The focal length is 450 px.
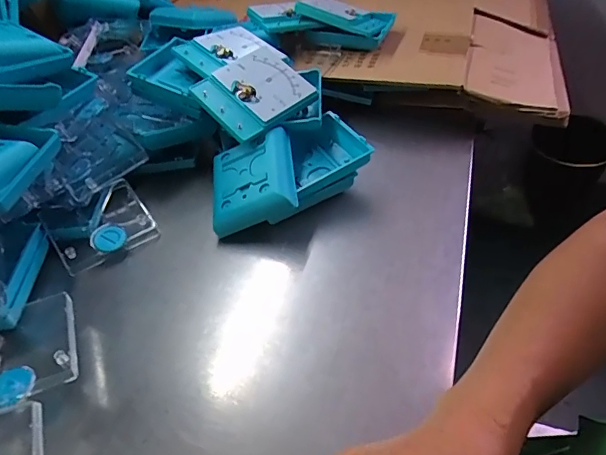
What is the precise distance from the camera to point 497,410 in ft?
0.793

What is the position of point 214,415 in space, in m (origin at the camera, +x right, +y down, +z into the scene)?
(-0.067, 0.142, 0.342)

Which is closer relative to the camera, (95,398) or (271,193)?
(95,398)

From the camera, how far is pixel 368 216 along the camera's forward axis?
0.487m

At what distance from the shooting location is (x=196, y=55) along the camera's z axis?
0.548 meters

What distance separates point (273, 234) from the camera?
477 mm

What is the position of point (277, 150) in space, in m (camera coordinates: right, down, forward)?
(-0.027, -0.081, 0.477)

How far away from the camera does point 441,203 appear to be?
0.491 m

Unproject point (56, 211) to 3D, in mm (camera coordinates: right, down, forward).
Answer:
(-270, -17, 494)

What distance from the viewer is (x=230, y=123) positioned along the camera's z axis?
0.486 meters

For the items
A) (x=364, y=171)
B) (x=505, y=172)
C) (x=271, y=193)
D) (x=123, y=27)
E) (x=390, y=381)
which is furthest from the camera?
(x=505, y=172)

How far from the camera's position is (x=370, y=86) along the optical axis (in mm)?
599

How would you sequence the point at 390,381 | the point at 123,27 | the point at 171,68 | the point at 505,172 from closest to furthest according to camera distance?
the point at 390,381
the point at 171,68
the point at 123,27
the point at 505,172

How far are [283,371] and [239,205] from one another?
6.88 inches

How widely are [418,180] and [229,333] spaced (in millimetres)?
271

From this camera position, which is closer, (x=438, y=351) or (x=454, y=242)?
(x=438, y=351)

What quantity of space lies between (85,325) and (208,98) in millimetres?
265

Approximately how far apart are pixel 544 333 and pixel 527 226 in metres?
1.321

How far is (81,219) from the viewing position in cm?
50.8

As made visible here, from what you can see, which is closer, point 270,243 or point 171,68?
point 270,243

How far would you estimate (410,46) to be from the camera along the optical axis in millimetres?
620

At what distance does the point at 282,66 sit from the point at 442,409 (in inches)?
16.19

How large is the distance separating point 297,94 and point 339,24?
0.561 feet
